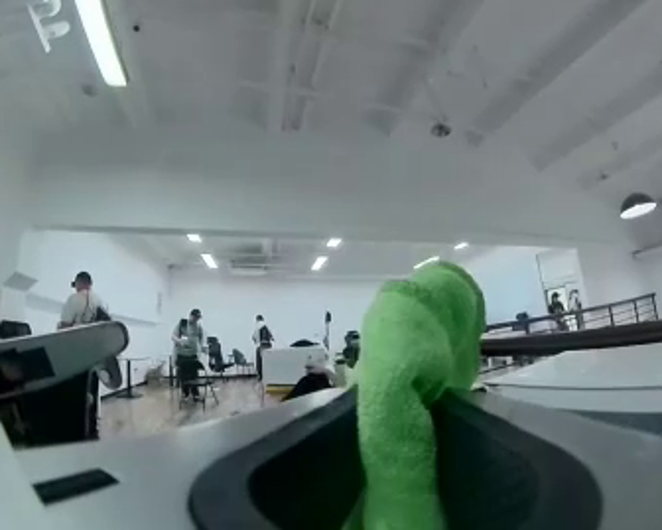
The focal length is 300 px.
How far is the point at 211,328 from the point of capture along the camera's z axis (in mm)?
5869

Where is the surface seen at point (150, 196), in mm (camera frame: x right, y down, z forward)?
(-1932, -689, 2963)

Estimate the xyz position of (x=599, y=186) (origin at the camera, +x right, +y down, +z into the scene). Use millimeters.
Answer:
(4974, -1432, 3974)

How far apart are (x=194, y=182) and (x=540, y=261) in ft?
18.662

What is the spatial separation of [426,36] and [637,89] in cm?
290.8

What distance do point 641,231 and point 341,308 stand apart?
678.1cm

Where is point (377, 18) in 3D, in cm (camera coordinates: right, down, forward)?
(31.1, -213.2, 205.3)

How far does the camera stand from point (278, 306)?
590.0cm

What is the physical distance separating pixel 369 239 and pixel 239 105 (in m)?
2.100

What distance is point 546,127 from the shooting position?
3.140 m

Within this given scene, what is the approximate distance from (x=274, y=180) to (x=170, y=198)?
1131 mm

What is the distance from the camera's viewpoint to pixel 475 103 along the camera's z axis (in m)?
3.010

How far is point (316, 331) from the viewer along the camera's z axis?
19.211 feet

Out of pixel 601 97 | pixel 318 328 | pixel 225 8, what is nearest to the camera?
pixel 225 8

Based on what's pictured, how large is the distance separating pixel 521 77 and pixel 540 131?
112.6cm

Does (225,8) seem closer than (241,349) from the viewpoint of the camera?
Yes

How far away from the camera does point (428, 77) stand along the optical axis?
8.471 ft

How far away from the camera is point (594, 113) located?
2657 mm

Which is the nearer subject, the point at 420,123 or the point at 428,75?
the point at 428,75

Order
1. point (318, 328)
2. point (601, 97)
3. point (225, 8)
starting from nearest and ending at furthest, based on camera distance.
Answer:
point (225, 8) → point (601, 97) → point (318, 328)

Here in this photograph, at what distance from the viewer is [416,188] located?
358.1 cm

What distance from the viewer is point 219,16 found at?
76.25 inches

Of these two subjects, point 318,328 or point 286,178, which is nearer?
point 286,178
